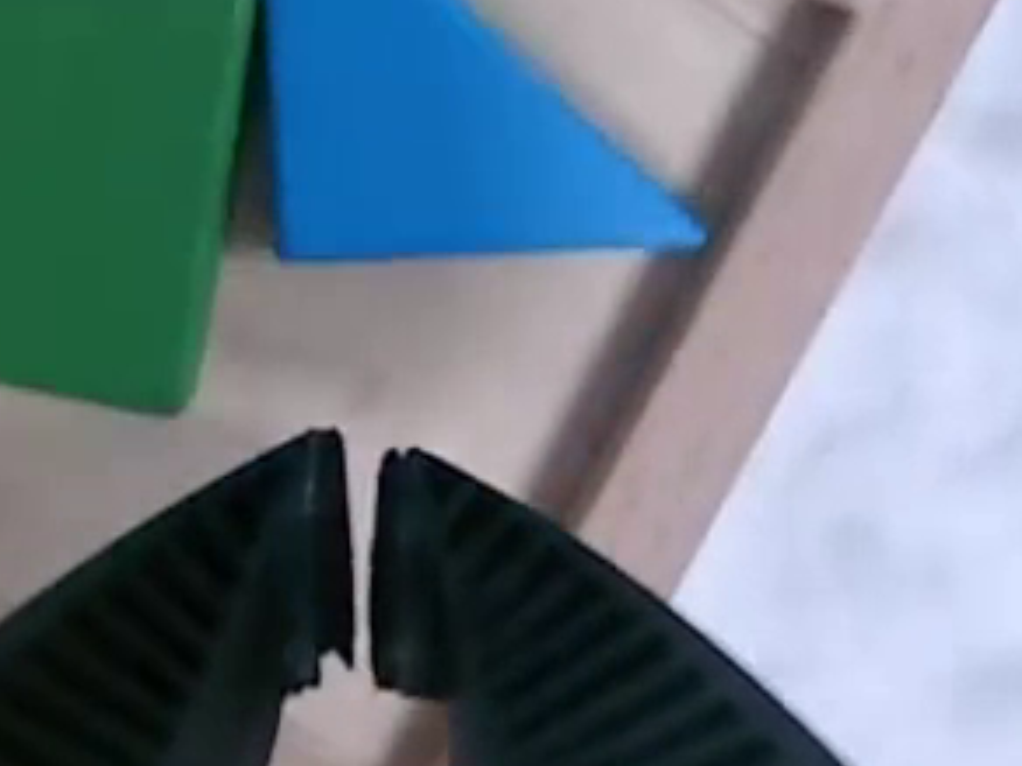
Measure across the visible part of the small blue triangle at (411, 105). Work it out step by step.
Actual size ≈ 2.4 cm
Opposite edges: (277, 248), (488, 24)
Size in pixels = √((488 − 277)² + (248 − 24)²) = 308 px
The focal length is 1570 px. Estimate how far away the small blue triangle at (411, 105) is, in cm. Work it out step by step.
Depth = focal length × actual size / size in pixels = 1570 × 2.4 / 308 = 12.2 cm
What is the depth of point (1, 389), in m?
0.14
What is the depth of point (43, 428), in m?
0.14
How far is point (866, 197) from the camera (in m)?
0.13
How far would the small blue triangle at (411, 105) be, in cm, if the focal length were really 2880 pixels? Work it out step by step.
Depth = focal length × actual size / size in pixels = 2880 × 2.4 / 308 = 22.4 cm
